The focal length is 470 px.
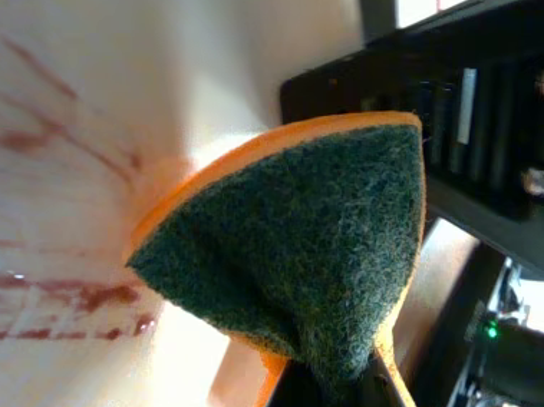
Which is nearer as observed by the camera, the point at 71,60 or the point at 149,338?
the point at 71,60

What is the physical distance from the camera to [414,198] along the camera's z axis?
0.084 metres

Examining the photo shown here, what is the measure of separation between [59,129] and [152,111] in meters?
0.018

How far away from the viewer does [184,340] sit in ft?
0.373

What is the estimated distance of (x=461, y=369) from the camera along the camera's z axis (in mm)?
325

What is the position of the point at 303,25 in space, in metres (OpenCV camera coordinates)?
(0.009, -0.048, 0.125)

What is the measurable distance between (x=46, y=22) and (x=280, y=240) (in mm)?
50

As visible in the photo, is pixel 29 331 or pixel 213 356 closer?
pixel 29 331

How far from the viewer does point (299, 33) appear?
0.124m

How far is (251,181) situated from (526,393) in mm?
342

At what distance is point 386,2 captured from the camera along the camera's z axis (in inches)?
6.25

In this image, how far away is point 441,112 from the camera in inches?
4.02

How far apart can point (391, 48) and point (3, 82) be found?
0.073m

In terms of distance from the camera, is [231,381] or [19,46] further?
[231,381]

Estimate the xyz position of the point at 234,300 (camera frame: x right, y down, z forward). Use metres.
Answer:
(-0.006, 0.018, 0.087)

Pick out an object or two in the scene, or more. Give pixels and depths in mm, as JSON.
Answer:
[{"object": "orange sponge", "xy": [294, 251], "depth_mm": 83}]

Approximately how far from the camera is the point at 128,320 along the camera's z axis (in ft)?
0.324

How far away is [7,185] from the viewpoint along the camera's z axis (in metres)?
0.076
